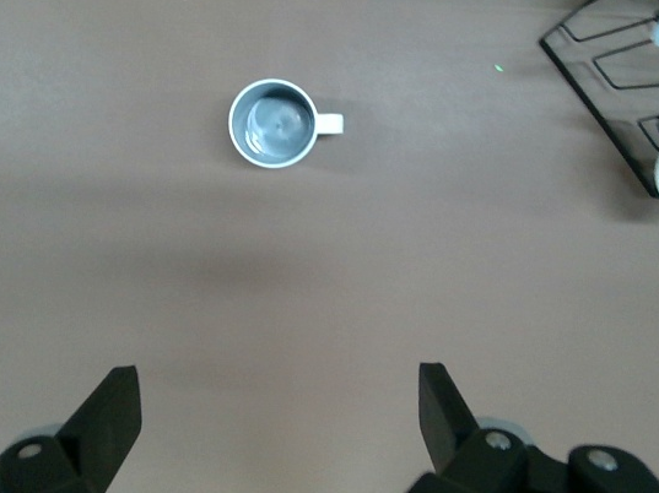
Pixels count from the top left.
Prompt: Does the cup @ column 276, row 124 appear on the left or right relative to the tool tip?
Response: left

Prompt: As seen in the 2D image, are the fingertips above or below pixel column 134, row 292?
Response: below

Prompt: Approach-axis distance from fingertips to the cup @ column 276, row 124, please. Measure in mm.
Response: 378

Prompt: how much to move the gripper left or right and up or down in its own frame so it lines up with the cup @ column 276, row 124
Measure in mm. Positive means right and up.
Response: (-24, 101)

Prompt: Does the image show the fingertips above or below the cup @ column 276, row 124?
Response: below

